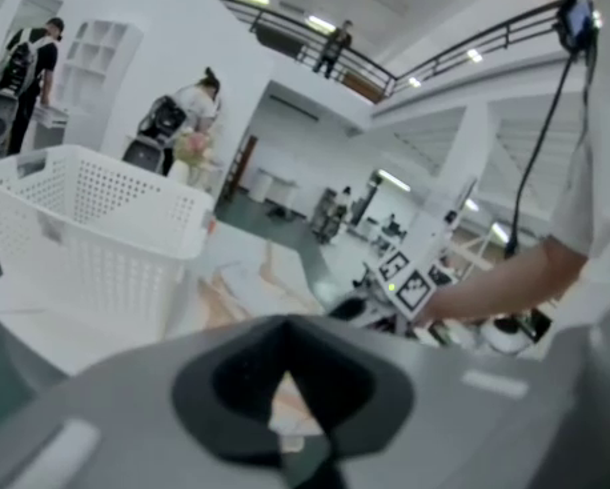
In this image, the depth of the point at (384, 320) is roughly 308 mm.
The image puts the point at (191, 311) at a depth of 382 mm.
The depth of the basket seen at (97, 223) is 324 mm.
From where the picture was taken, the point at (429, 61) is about 2131 mm away.
